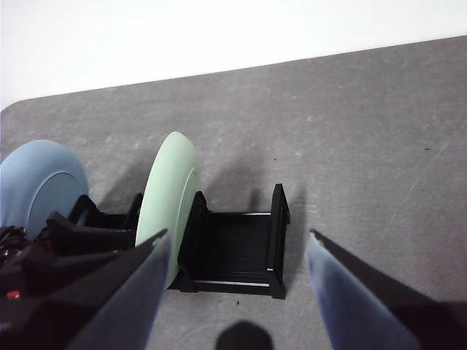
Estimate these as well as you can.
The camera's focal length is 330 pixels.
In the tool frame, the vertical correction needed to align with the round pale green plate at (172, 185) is 55 millimetres down.
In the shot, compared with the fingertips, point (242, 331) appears lower.
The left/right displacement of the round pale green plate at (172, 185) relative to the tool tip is 65 millimetres to the left.
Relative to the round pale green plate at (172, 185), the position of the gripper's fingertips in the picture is lower.
